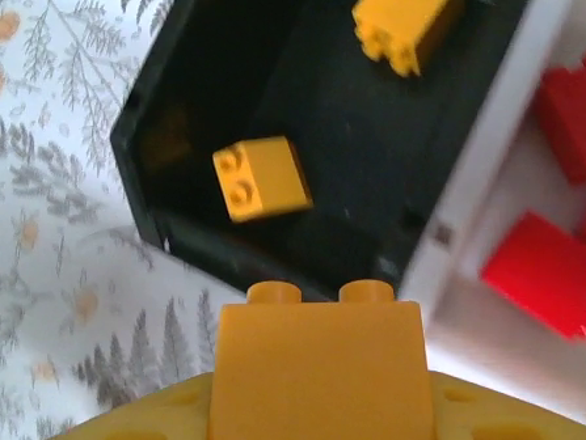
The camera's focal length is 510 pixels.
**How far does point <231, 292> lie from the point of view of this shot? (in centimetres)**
25.6 centimetres

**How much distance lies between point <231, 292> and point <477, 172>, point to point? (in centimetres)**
14.5 centimetres

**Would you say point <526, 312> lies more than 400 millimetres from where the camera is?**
No

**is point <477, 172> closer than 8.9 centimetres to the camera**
No

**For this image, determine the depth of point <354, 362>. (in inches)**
3.0 inches

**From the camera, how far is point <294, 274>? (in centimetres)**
20.1 centimetres

